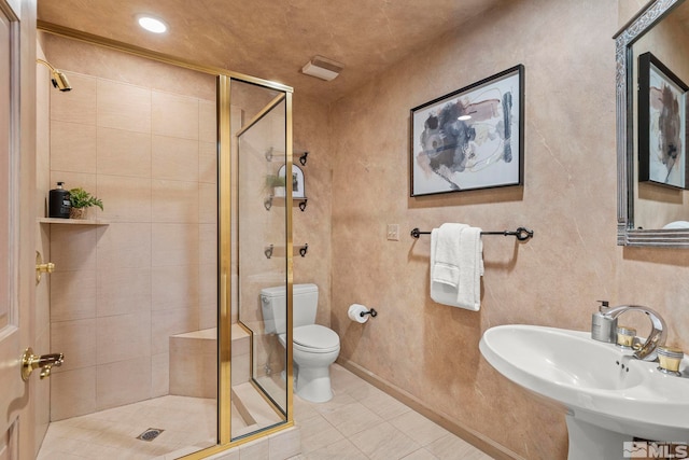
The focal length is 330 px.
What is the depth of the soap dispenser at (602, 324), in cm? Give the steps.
Edges: (606, 300), (603, 342)
Physical size ≈ 15.4 cm
Apparent size = √((606 − 603)² + (342 − 300)²) = 42 px
Depth = focal length × physical size ÷ apparent size = 330 × 15.4 ÷ 42 = 121.0 cm
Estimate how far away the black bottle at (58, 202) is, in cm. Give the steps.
Edges: (60, 181), (60, 218)
Physical size ≈ 19.9 cm
Apparent size = 218 − 181 = 37 px
Depth = focal length × physical size ÷ apparent size = 330 × 19.9 ÷ 37 = 177.5 cm
